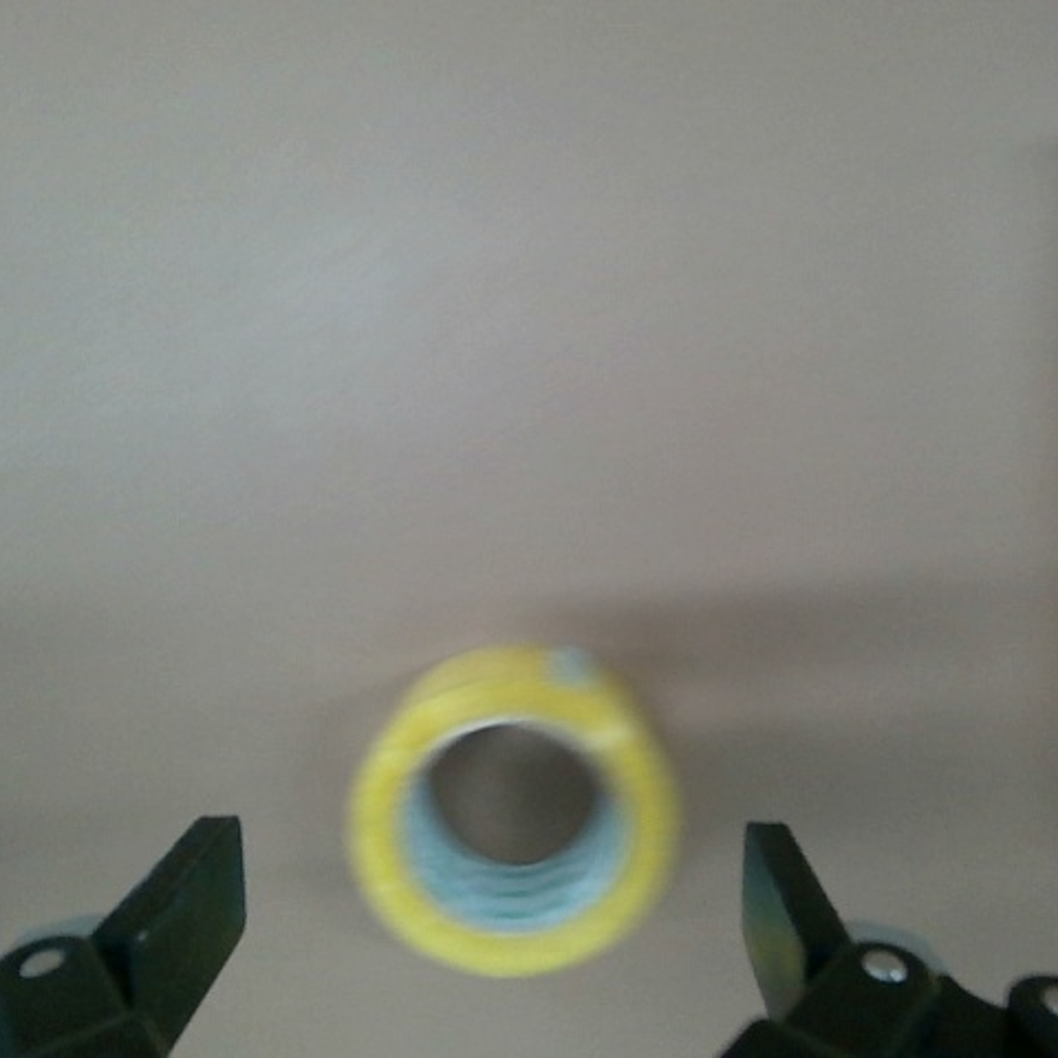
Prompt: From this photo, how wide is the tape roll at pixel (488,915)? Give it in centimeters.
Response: approximately 11.7 centimeters

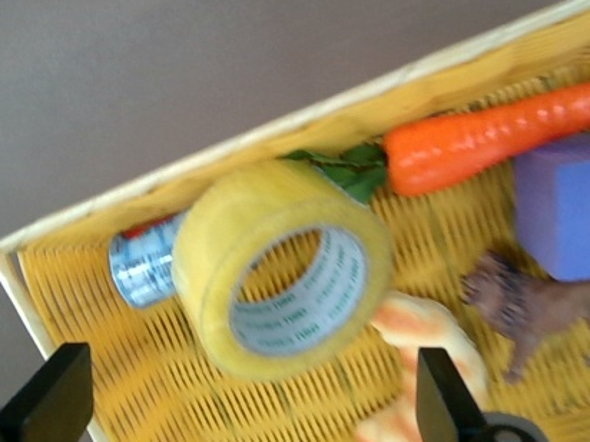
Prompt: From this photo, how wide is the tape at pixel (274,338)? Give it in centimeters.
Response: approximately 10.1 centimeters

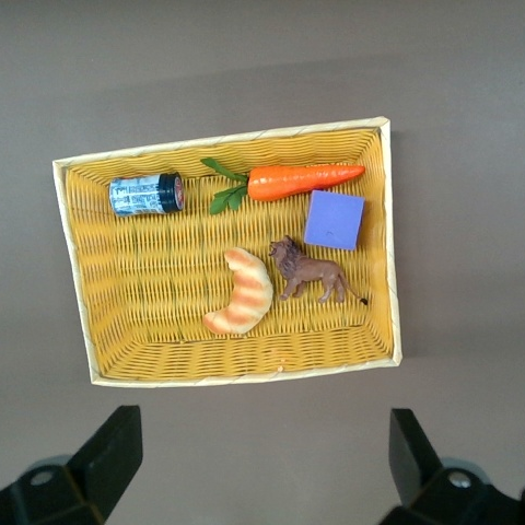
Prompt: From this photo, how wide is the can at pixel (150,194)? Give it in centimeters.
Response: approximately 4.3 centimeters

